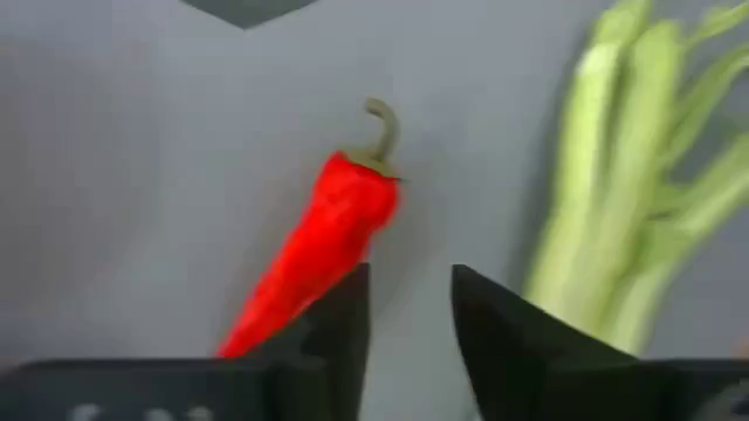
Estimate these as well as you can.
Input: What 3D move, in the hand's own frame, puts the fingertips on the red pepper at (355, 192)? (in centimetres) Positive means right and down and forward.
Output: -1.8, -2.0, +2.2
